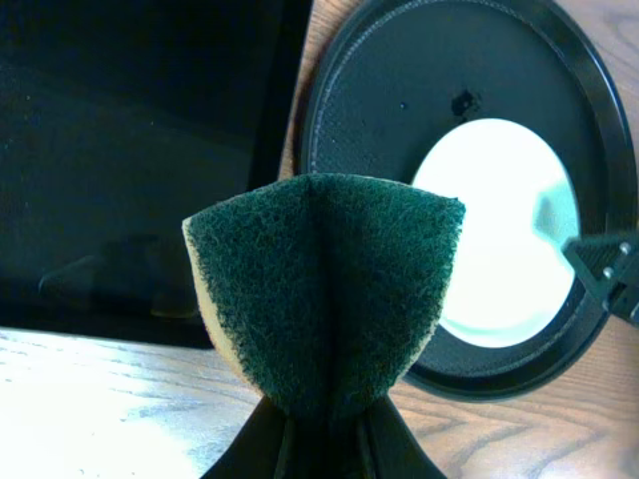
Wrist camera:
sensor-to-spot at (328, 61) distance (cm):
30.8
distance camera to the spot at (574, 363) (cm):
42.2
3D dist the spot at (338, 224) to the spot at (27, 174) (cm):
23.0
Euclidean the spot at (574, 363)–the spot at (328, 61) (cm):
36.9
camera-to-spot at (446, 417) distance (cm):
35.9
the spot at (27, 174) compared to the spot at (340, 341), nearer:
spot at (340, 341)
